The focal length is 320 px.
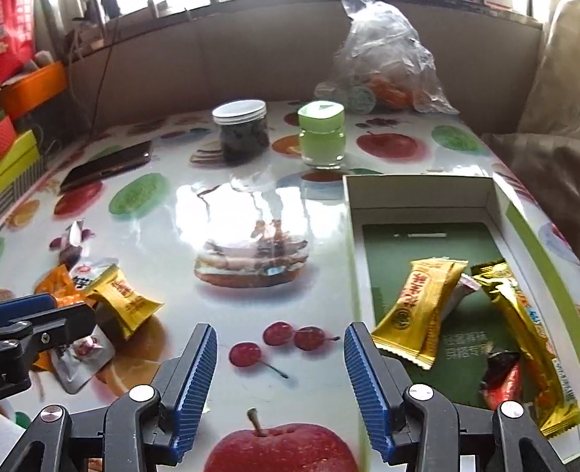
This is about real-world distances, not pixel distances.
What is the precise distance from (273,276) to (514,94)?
2.285ft

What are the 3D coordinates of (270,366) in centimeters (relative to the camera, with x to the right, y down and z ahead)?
(-1.1, 7.9, 18.3)

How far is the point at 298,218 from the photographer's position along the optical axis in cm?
29.2

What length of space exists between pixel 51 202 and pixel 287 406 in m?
0.456

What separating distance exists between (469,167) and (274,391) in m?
0.329

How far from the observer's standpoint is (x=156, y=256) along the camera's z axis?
0.891ft

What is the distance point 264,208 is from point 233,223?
0.035 meters

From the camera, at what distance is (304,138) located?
1.164ft

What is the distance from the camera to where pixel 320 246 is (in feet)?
0.857

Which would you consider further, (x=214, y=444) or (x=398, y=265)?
(x=398, y=265)

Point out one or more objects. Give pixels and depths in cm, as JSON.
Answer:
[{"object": "green jar", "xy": [321, 133], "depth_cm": 34.0}, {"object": "dark jar", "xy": [242, 131], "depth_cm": 38.9}, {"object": "yellow packet", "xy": [419, 310], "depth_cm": 15.8}, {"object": "fruit-print table", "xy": [186, 227], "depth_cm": 30.0}, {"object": "gold bar", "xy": [528, 336], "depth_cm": 14.5}, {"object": "phone", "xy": [108, 165], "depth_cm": 43.4}]

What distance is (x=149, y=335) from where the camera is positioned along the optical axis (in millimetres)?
206

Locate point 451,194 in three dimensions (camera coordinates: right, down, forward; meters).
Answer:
(0.150, -0.039, 0.268)

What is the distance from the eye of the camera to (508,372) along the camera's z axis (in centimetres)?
13.3

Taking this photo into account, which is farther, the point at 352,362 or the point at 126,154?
the point at 126,154

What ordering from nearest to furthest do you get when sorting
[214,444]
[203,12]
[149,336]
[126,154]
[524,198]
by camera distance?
[214,444]
[149,336]
[524,198]
[126,154]
[203,12]

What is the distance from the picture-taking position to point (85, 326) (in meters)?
0.140

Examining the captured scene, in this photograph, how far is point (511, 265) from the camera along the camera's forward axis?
8.46 inches
